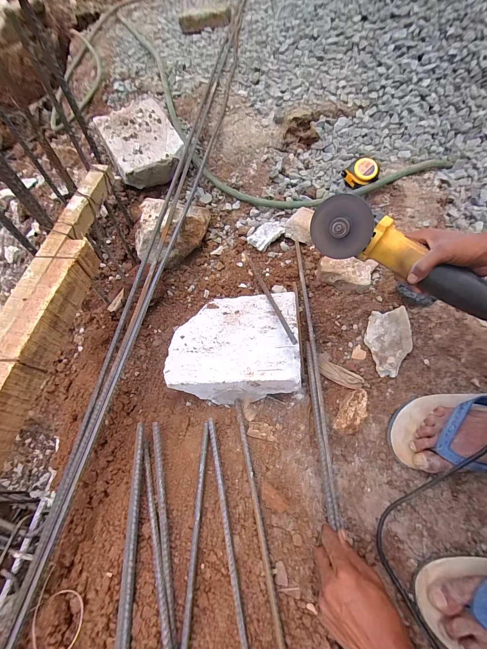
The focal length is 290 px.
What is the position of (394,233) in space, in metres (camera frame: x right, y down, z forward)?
(0.224, -0.134, 0.424)

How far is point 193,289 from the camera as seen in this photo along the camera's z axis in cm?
72.0

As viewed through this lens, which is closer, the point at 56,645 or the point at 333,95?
the point at 56,645

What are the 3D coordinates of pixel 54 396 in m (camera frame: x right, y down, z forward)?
(-0.518, 0.199, 0.785)

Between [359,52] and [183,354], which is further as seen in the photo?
[359,52]

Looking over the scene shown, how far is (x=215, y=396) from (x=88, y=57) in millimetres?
1856

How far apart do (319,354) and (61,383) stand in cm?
69.6

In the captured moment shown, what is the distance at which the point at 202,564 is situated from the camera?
1.313 ft

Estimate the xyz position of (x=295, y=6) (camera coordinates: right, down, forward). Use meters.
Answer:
(0.198, -1.223, 1.099)

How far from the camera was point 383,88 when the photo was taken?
2.732 feet

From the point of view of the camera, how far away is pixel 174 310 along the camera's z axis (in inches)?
27.54

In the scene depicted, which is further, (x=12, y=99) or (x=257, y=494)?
(x=12, y=99)

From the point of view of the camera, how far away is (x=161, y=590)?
374mm

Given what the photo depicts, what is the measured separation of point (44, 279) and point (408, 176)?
2.803 ft

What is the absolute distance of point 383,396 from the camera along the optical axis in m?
0.53

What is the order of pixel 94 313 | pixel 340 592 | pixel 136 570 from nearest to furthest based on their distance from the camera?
pixel 340 592 → pixel 136 570 → pixel 94 313

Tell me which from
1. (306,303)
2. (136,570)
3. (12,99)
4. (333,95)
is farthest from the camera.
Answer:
(12,99)

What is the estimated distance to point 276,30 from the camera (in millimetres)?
1061

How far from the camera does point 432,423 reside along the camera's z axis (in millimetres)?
464

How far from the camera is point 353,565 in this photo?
0.35m

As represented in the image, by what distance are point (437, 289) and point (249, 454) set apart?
1.276 feet

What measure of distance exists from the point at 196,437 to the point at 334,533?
249 mm

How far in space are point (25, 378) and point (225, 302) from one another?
35.3 cm
